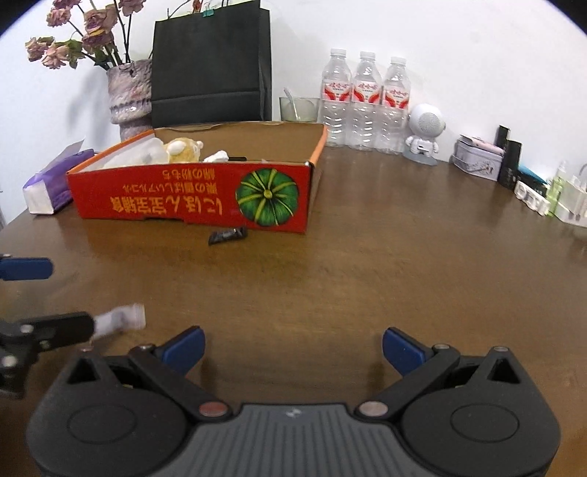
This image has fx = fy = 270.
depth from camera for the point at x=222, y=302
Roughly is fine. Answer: 19 centimetres
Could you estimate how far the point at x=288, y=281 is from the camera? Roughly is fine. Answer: 21 centimetres
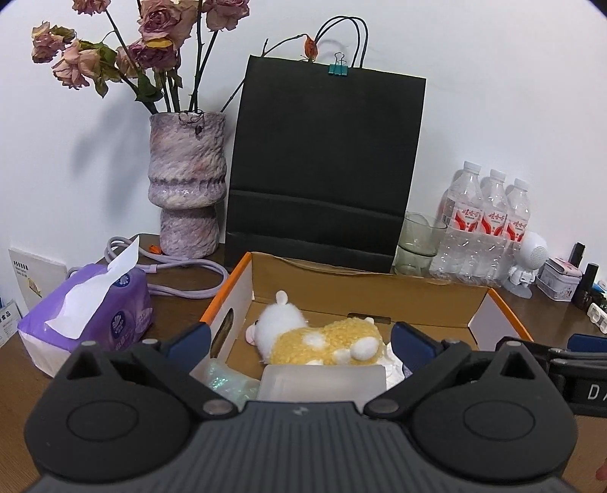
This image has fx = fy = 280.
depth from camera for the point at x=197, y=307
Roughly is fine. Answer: 34 centimetres
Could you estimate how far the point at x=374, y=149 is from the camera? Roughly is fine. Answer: 35 centimetres
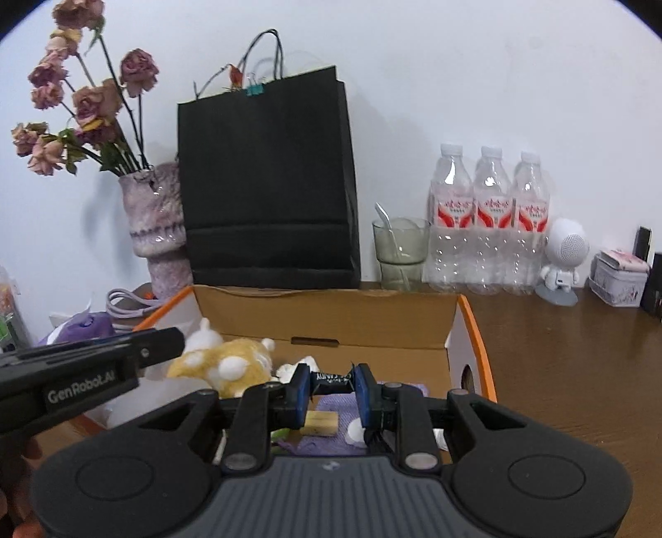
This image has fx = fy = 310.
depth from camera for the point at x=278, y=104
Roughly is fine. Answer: 33 centimetres
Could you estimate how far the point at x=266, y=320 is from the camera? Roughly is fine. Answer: 37 centimetres
